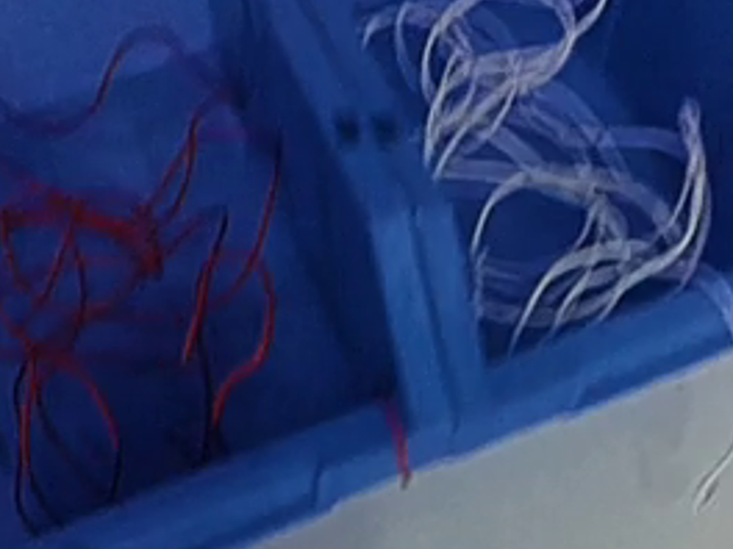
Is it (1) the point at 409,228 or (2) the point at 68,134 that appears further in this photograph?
(2) the point at 68,134

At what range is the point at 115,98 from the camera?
39.8 cm

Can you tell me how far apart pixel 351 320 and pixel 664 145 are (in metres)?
0.155

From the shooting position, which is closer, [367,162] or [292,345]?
[367,162]

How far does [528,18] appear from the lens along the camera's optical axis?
42.3 centimetres

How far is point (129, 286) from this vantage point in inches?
13.75

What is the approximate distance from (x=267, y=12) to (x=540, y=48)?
173 mm

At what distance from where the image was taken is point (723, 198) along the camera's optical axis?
0.341 meters

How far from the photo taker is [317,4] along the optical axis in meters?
0.273

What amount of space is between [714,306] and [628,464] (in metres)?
0.067

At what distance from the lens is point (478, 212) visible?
0.362 m

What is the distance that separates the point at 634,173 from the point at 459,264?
0.158m

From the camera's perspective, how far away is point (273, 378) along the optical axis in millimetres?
328

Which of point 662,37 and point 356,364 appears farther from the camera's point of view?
point 662,37

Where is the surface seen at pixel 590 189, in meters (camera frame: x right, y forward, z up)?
(0.087, 0.366, 0.034)

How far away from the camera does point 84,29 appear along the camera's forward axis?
37.7cm

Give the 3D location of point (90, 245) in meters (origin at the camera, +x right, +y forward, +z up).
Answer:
(-0.107, 0.360, 0.013)

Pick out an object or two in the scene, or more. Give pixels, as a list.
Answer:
- white cables [562, 181]
- shorter white strand [720, 458]
- dark red cables [76, 289]
